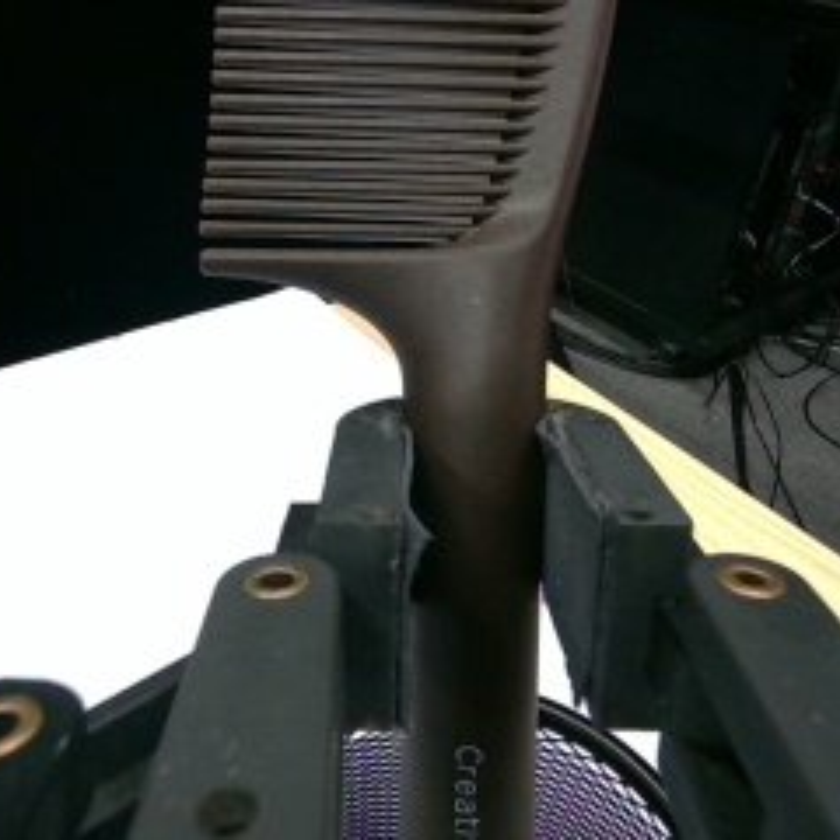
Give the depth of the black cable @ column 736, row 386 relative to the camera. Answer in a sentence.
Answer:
The black cable @ column 736, row 386 sits about 147.4 cm away.
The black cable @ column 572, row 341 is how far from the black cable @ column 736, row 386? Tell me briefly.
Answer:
Looks like 33.9 cm.
